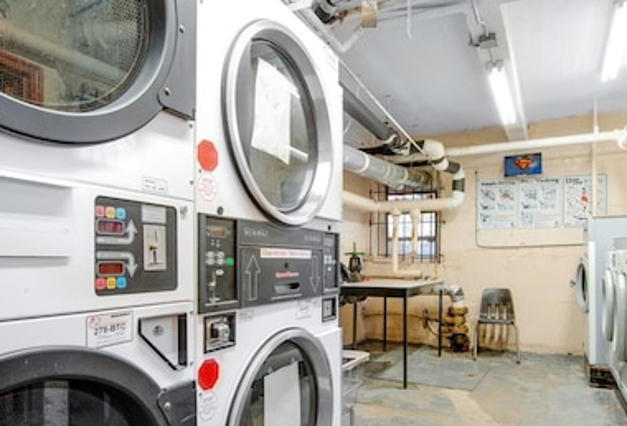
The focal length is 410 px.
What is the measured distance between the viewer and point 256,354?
3.84 feet

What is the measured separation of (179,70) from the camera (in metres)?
0.98

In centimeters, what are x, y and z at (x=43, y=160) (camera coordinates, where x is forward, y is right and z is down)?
(73, -45, -8)

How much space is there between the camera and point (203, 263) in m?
1.02

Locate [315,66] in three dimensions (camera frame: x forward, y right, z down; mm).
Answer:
(1601, 15, -524)

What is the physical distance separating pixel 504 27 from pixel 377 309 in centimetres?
403

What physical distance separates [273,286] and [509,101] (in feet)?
10.9

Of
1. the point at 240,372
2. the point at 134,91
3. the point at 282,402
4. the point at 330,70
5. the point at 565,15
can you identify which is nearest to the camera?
the point at 134,91

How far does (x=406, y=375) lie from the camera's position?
12.3 ft

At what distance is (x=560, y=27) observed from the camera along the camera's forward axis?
120 inches

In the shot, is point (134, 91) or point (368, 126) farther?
point (368, 126)

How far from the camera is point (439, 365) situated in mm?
4259

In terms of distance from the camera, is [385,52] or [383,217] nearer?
[385,52]

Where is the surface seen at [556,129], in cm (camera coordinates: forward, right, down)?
(494, 290, -95)

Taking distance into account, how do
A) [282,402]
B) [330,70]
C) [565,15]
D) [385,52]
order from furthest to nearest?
[385,52], [565,15], [330,70], [282,402]

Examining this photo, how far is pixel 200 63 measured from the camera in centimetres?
107

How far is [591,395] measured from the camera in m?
3.22

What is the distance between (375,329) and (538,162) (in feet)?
9.98

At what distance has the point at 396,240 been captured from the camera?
17.5ft

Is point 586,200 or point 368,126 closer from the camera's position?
point 368,126

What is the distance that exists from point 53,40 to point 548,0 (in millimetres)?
2952

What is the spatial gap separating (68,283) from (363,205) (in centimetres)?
457

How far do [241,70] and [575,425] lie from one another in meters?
3.11
